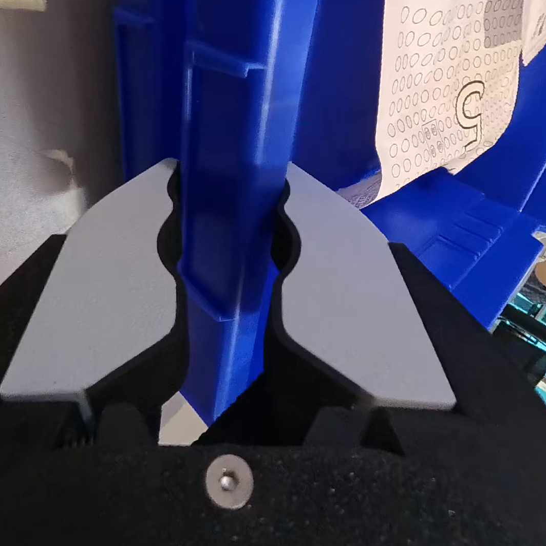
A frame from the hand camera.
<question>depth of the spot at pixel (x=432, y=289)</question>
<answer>~3.5 in</answer>
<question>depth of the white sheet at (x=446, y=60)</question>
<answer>~7.5 in</answer>
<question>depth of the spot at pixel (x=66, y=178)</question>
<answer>~6.7 in</answer>
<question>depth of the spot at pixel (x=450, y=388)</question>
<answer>~2.9 in</answer>
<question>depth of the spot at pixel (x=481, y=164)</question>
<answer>~13.0 in</answer>
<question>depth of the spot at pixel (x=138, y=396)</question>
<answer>~2.9 in</answer>
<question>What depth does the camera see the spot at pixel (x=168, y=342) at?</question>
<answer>~2.9 in</answer>
